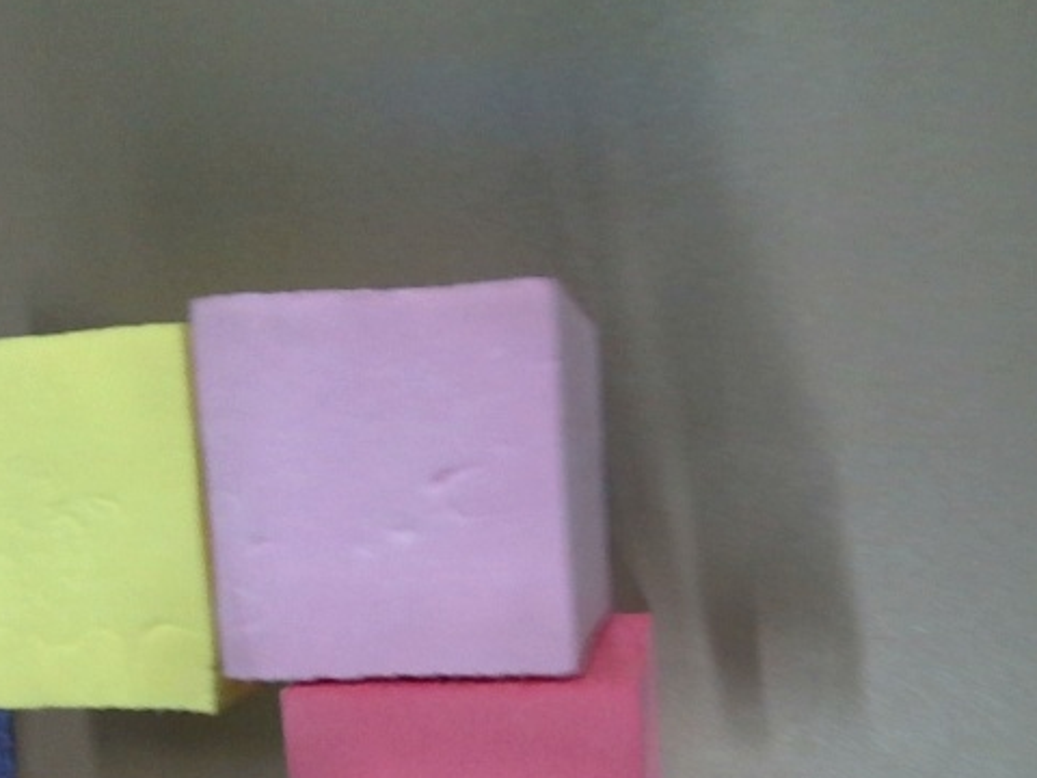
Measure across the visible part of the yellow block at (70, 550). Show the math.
Real size ≈ 6.2 cm
Edge pixels: (70, 333), (70, 705)
Size in pixels = 705 - 333 = 372 px
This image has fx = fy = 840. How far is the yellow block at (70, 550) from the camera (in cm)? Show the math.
Depth = focal length × real size / size in pixels = 840 × 6.2 / 372 = 14.0 cm
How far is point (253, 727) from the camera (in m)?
0.20
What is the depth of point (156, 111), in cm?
19.4
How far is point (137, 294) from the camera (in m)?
0.20
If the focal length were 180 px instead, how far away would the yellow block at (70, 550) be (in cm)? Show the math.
Depth = focal length × real size / size in pixels = 180 × 6.2 / 372 = 3.0 cm
